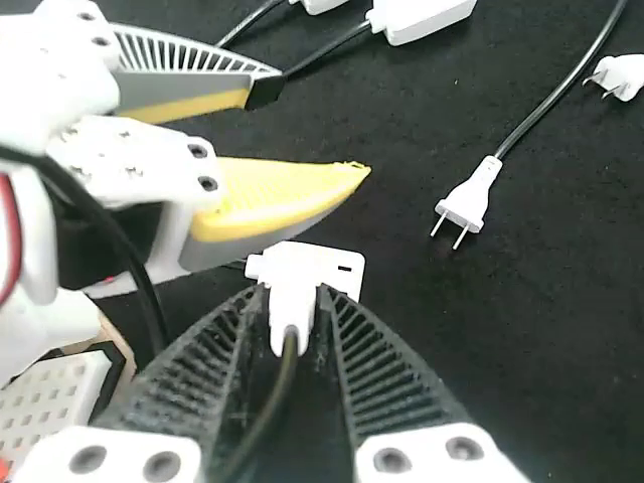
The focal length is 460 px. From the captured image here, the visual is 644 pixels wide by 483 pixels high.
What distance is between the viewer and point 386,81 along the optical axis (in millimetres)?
251

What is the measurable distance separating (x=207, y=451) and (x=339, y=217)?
0.172 m

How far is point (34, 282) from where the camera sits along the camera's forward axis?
9.9cm

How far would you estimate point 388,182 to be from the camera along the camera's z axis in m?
0.241

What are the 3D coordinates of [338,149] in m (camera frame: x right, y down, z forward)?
(0.012, -0.046, 0.246)

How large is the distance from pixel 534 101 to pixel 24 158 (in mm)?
238

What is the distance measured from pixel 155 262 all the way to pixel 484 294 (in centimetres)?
17.0

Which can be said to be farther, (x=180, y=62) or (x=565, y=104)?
(x=565, y=104)

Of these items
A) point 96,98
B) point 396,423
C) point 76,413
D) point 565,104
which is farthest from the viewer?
point 565,104

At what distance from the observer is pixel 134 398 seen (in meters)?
0.086

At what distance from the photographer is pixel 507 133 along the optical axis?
0.793ft

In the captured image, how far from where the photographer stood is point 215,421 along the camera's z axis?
0.271 ft

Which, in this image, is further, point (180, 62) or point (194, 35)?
point (194, 35)

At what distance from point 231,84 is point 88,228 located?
8.3 cm

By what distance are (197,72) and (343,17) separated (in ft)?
0.459

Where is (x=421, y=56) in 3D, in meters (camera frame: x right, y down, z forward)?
(0.057, -0.097, 0.252)

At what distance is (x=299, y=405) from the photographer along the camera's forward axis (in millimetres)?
226

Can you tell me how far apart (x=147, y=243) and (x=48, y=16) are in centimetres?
7.0

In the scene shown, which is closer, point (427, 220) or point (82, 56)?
point (82, 56)

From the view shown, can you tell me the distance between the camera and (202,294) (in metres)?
0.238

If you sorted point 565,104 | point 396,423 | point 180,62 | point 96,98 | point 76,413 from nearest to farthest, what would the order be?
point 396,423 → point 96,98 → point 180,62 → point 76,413 → point 565,104

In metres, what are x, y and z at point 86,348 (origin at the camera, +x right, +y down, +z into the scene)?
(-0.119, 0.059, 0.237)

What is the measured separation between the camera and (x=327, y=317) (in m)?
0.119
